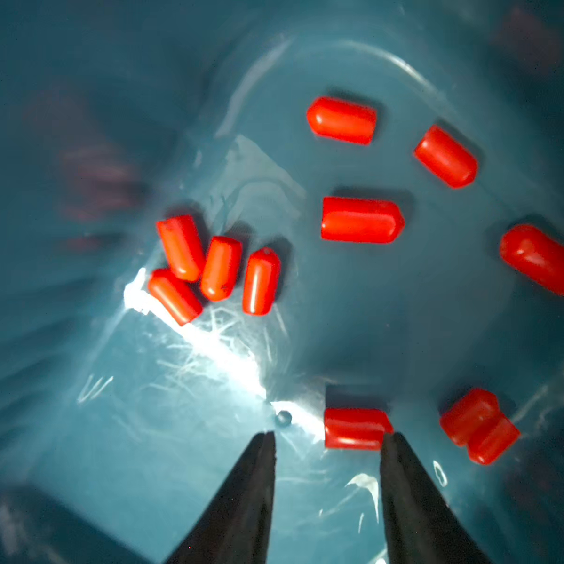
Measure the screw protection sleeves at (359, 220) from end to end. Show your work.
Actual size: about 2.4 cm
Opposite edges: (322, 218), (404, 224)
Size in the image = sqrt((404 - 322)^2 + (224 - 218)^2) = 82 px
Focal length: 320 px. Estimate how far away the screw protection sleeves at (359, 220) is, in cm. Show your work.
Depth = focal length * actual size / size in the image = 320 * 2.4 / 82 = 9.4 cm
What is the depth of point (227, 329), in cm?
10.6
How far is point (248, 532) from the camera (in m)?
0.08
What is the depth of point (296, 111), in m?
0.09
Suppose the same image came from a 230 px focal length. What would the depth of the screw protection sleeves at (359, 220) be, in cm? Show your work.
Depth = focal length * actual size / size in the image = 230 * 2.4 / 82 = 6.7 cm
